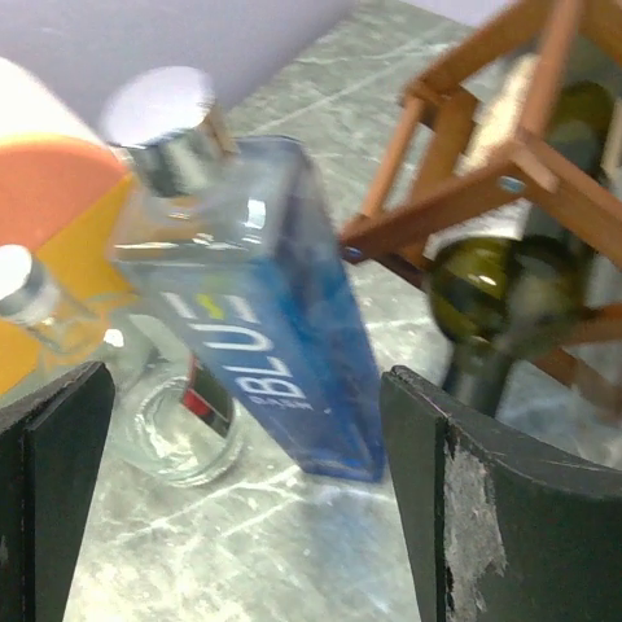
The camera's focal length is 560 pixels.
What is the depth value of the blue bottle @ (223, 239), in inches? Estimated at 6.7 inches.
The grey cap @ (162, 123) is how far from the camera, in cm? 15.4 centimeters or so.
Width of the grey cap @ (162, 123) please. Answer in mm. 29 millimeters
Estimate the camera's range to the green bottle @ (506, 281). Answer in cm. It's roughly 25.4 centimeters from the lens.
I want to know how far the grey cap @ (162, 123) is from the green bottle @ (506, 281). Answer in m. Best guess: 0.174 meters.
